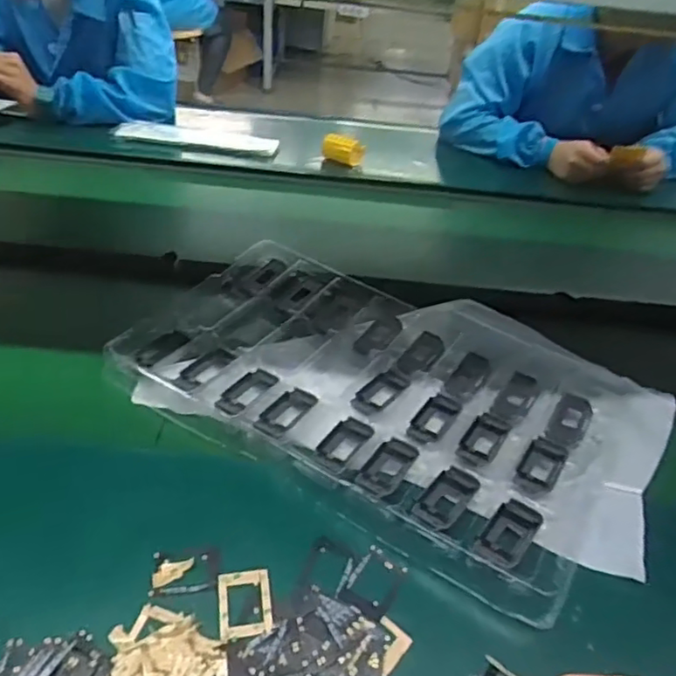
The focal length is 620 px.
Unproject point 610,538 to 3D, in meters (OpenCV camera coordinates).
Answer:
(0.249, 0.183, 0.564)

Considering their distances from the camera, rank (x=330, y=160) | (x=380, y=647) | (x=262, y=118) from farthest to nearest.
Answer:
(x=262, y=118) → (x=330, y=160) → (x=380, y=647)

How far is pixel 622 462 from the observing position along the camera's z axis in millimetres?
624

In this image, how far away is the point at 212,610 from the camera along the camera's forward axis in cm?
48.2

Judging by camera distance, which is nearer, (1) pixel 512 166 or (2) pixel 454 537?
(2) pixel 454 537

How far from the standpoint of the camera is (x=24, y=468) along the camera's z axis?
610 mm

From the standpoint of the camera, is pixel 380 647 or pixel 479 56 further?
pixel 479 56

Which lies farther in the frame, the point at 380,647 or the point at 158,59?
the point at 158,59

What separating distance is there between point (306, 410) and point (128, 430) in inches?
7.18

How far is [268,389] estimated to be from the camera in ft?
2.181

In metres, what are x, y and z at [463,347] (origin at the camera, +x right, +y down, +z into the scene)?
(0.150, 0.011, 0.739)

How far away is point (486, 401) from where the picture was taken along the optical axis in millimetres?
679

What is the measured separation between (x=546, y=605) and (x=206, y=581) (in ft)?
0.873

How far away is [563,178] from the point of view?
1253 millimetres

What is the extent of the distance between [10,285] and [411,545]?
38.27 inches

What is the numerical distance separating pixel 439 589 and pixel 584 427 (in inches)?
10.19

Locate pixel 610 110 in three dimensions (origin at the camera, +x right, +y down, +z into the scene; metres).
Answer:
(0.569, -0.474, 1.287)

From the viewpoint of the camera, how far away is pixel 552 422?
2.156 feet

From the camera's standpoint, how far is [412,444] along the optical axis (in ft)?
1.994

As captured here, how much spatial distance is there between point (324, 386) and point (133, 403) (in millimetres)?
203

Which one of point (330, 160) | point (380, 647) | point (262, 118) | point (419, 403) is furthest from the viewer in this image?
point (262, 118)

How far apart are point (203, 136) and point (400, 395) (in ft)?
2.925

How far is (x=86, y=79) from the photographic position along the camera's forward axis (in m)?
1.215
